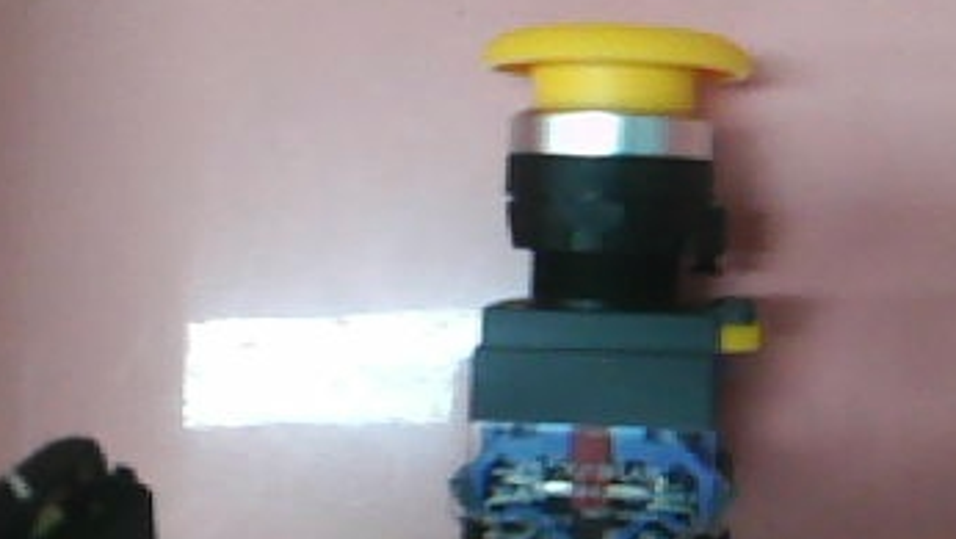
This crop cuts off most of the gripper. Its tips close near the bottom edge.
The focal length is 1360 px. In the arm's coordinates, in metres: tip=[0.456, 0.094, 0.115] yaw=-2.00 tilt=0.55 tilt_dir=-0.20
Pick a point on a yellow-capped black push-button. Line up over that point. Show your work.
Yellow-capped black push-button: at (600, 327)
Where the gripper would land: (646, 482)
Gap right in the image: about -0.006 m
Gap up in the image: about 0.019 m
Image right, in the arm's axes = (cos(yaw), sin(yaw)) = (cos(-2.00), sin(-2.00)) = (-0.416, -0.909)
Image up, in the arm's axes = (-sin(yaw), cos(yaw)) = (0.909, -0.416)
Move = gap right * image right + gap up * image up = -0.006 * (-0.416, -0.909) + 0.019 * (0.909, -0.416) = (0.020, -0.002) m
Goal = tip + move = (0.456, 0.094) + (0.020, -0.002) = (0.476, 0.092) m
Length of the move = sqrt(0.020^2 + (-0.002)^2) = 0.02010 m
Lined up already (within 0.02 m)? 0.02010 >= 0.02, so no
